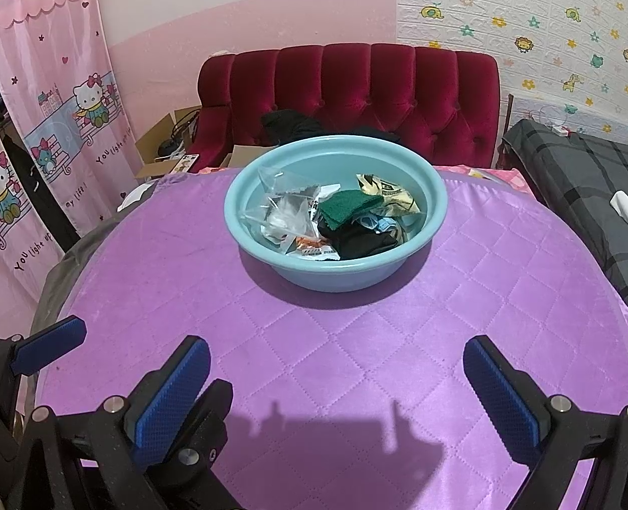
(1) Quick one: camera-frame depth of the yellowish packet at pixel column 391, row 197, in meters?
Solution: 0.367 m
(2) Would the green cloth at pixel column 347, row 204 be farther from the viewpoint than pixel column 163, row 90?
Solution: no
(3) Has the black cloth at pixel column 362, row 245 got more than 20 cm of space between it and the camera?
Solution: yes
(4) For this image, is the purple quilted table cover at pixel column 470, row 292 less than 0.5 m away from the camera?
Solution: yes
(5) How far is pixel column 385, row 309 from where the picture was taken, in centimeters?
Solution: 35.0 cm
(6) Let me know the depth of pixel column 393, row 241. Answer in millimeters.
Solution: 353 mm
